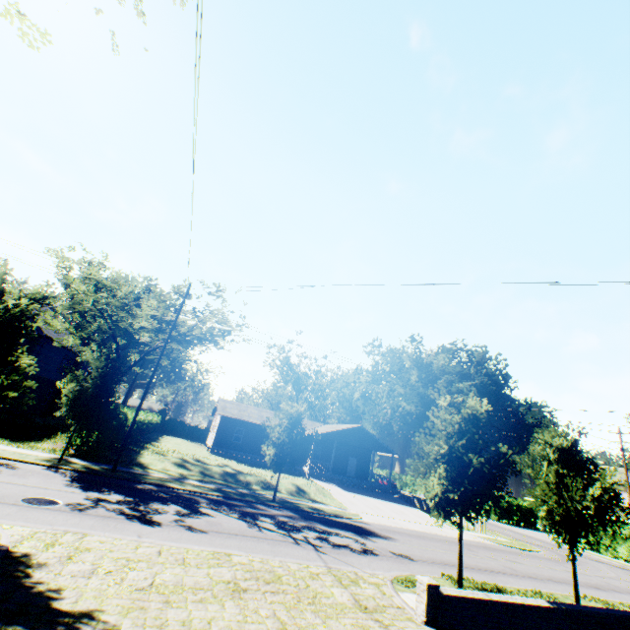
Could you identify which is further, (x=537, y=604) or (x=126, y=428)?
(x=126, y=428)

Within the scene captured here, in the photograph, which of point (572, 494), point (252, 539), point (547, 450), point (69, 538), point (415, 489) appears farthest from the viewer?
point (415, 489)

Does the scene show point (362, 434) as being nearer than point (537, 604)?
No

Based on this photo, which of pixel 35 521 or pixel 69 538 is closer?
pixel 69 538

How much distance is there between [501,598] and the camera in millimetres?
8992

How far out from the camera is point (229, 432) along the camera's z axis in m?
36.4

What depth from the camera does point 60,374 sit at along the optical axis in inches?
1361

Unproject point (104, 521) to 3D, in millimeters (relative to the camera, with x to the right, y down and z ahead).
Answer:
(-6818, 6690, 10219)

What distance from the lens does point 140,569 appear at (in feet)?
24.8

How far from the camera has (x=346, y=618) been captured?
294 inches

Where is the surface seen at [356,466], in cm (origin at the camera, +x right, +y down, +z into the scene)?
(538, 1943, 4050)

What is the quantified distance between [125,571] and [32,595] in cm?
200

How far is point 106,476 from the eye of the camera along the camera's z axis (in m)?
16.5

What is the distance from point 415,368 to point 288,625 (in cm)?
7638

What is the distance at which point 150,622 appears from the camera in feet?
18.2

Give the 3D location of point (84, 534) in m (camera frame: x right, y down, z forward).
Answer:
(-6.49, 6.15, 8.85)

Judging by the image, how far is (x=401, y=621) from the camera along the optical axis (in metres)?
7.95

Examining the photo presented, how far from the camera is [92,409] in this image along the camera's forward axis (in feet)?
57.8

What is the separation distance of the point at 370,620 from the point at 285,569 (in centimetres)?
299

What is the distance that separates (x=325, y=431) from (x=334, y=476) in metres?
4.77

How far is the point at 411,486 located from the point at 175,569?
60917 millimetres

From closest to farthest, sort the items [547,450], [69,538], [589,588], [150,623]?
[150,623]
[69,538]
[547,450]
[589,588]

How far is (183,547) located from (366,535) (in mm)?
11097
